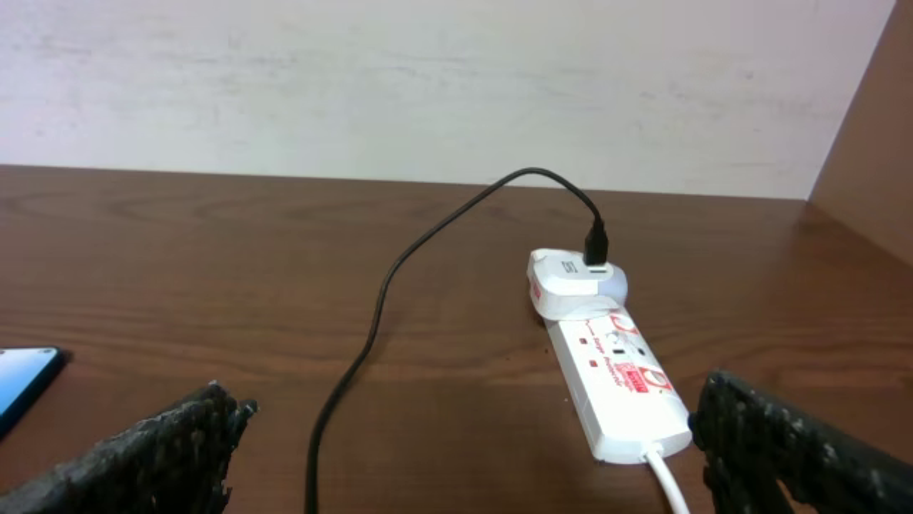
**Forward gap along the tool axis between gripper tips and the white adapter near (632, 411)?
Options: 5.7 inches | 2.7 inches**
5.7 inches

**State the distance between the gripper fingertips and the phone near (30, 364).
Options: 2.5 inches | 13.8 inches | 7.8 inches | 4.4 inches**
13.8 inches

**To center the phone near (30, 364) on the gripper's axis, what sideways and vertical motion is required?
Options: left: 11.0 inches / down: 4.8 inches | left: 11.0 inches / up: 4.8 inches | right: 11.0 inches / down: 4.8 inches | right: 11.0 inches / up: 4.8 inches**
left: 11.0 inches / down: 4.8 inches

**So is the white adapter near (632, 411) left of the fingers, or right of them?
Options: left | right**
right

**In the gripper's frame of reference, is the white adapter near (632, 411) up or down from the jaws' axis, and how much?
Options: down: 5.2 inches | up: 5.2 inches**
down: 5.2 inches

